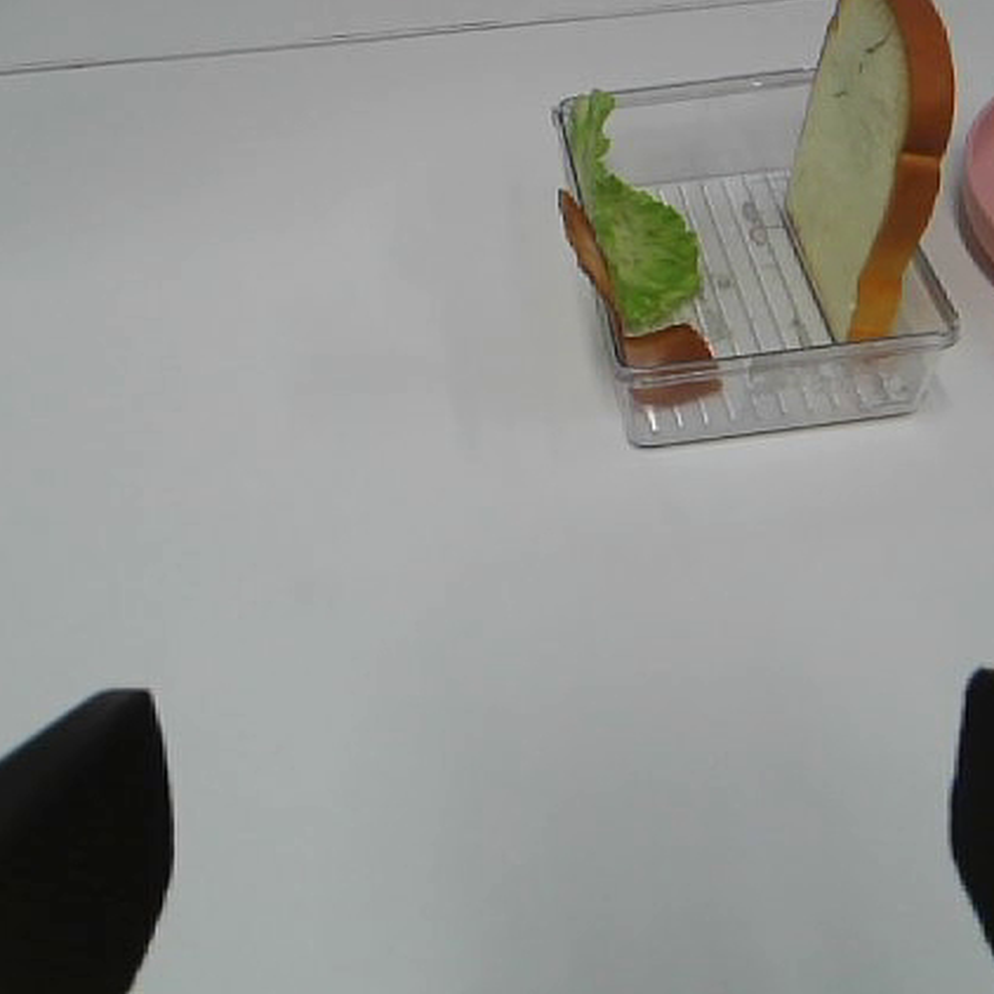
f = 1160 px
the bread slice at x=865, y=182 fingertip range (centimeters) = 38.5
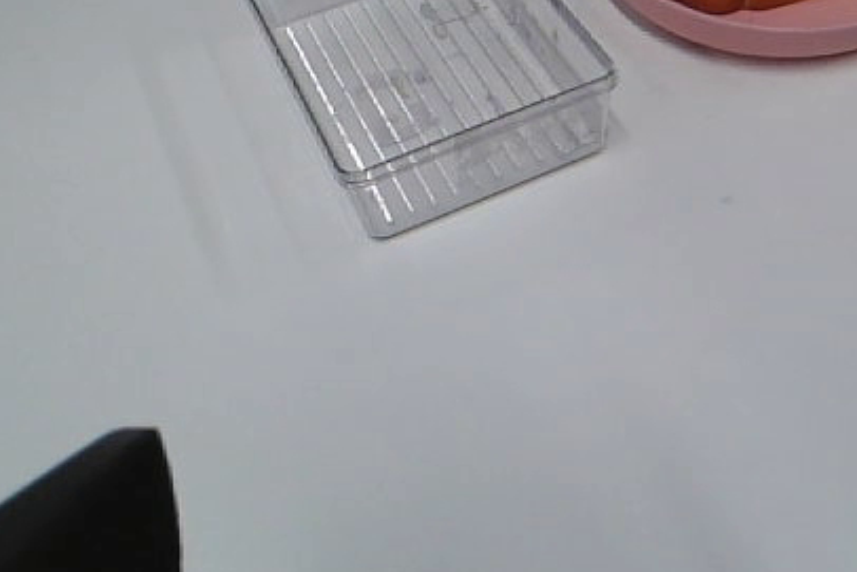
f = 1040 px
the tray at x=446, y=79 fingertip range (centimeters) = 43.4
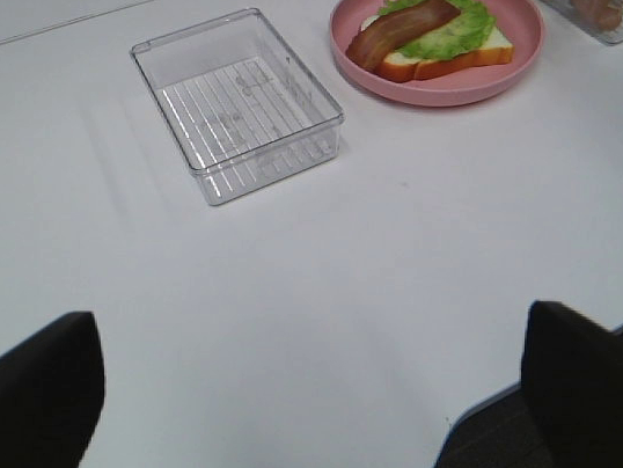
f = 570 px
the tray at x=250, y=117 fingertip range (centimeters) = 43.6
